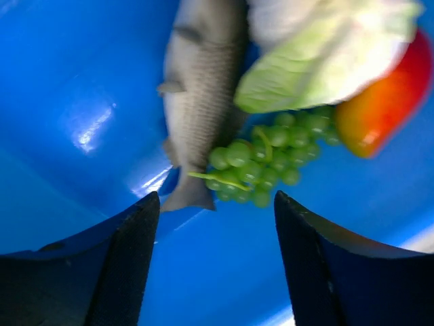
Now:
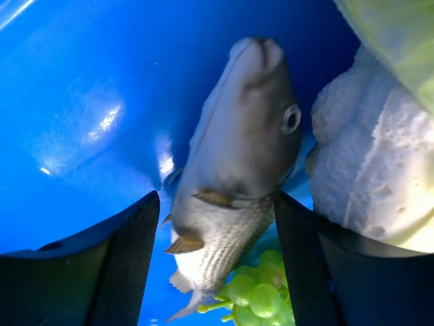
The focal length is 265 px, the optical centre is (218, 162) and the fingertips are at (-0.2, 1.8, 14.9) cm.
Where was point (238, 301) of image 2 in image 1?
[219, 164]
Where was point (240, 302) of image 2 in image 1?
[220, 164]
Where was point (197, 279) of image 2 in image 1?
[183, 147]
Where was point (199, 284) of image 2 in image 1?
[185, 155]
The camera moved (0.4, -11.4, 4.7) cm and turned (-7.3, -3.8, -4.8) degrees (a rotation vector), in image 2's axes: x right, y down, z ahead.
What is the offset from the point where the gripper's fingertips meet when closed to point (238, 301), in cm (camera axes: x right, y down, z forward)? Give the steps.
In image 1: (219, 164)
Lens distortion: small
With the camera's turn undone = (219, 164) rotated by (7.3, 3.8, 4.8) degrees = (238, 131)
Shift in y = 131 - 301 = -170 px
Pixels from centre = 131 - 162 = -31 px
Depth = (focal length · move down - pixels from centre · move ahead) / shift = (265 · (-11.4) - (-31) · 4.7) / (-170) = (-3021 - (-145.7)) / (-170) = -2875.3 / (-170) = 16.9 cm
Right of the camera = (x - centre x) · depth / focal length = (238 - 218) · 16.9 / 265 = 1.3 cm
Down from the camera = (y - centre y) · depth / focal length = (301 - 162) · 16.9 / 265 = 8.9 cm
Offset = (right, down, depth) - fingertips = (1.3, 8.9, 16.9) - (-0.2, 1.8, 14.9) = (1.5, 7.1, 2.0) cm
Would the fingertips close on that exact spot? no
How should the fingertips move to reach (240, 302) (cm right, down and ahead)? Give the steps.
In image 1: (220, 164)
Lens distortion: small
With the camera's turn undone = (220, 164) rotated by (7.3, 3.8, 4.8) degrees = (239, 131)
Shift in y = 131 - 302 = -171 px
Pixels from centre = 131 - 162 = -31 px
Depth = (focal length · move down - pixels from centre · move ahead) / shift = (265 · (-11.4) - (-31) · 4.7) / (-171) = (-3021 - (-145.7)) / (-171) = -2875.3 / (-171) = 16.8 cm
Right of the camera = (x - centre x) · depth / focal length = (240 - 218) · 16.8 / 265 = 1.4 cm
Down from the camera = (y - centre y) · depth / focal length = (302 - 162) · 16.8 / 265 = 8.9 cm
Offset = (right, down, depth) - fingertips = (1.4, 8.9, 16.8) - (-0.2, 1.8, 14.9) = (1.6, 7.1, 1.9) cm
Would the fingertips close on that exact spot? no
